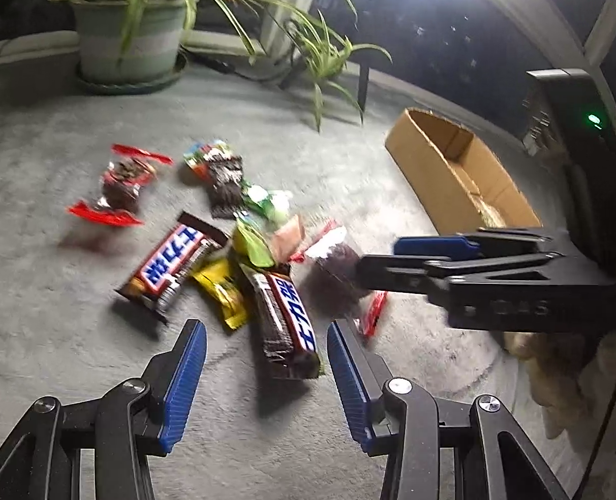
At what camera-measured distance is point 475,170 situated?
434 mm

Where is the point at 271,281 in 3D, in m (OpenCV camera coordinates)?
(-0.023, 0.019, 0.192)

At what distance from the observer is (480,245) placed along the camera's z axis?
7.11 inches

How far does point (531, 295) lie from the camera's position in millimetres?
94

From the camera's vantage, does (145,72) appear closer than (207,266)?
No

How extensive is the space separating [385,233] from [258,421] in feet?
0.660

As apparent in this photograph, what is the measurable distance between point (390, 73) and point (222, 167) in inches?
20.58

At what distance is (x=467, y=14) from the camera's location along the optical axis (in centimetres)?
46.0

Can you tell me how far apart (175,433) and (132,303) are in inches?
4.89

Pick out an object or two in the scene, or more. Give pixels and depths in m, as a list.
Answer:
- large potted plant [131, 30]: 0.168 m
- smaller plant [324, 56]: 0.326 m

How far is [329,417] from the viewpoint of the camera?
0.175m

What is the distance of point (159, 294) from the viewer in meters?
0.159

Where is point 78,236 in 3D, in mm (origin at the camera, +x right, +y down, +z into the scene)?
(-159, -9, 175)

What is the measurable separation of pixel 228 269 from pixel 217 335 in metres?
0.045

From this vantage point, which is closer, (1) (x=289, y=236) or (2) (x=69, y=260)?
(2) (x=69, y=260)

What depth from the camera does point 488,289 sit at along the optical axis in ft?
0.340

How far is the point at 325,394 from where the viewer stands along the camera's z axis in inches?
7.20

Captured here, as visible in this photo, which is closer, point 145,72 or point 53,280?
point 53,280
